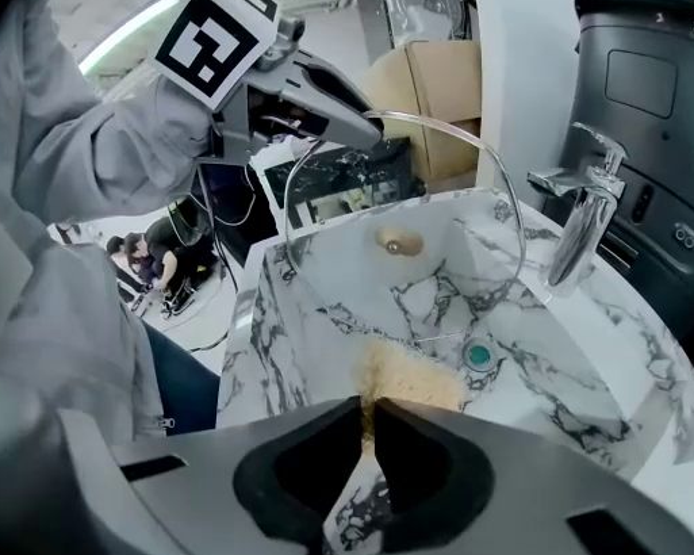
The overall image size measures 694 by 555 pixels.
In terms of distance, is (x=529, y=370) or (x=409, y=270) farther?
(x=409, y=270)

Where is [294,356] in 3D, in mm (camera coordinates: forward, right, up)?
(282, -79, -114)

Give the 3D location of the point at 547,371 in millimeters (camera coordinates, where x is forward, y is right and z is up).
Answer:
(172, 255, -116)

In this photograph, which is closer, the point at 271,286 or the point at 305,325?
the point at 271,286

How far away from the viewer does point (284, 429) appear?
0.207ft

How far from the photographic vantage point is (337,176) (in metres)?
0.701

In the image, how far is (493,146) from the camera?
20.04 inches

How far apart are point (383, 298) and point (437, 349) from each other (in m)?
0.151

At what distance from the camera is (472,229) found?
1.000 ft

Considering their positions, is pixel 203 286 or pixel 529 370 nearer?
pixel 529 370

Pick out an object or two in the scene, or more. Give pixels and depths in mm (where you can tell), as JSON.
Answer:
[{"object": "yellow sponge", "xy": [407, 378], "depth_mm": 107}, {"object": "lid", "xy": [405, 218], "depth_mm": 325}, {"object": "marble sink", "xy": [324, 313], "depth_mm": 408}, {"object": "chrome faucet", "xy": [581, 225]}, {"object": "teal drain", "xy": [478, 353], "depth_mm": 275}]

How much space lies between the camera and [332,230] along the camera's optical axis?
31.7cm

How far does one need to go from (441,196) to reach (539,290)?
0.216m

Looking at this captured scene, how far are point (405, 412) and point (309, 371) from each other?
0.262 meters

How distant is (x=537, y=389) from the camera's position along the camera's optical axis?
0.188 meters

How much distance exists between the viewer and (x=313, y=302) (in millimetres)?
406

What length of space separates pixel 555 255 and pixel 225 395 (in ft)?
1.239

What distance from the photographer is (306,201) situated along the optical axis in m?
0.738
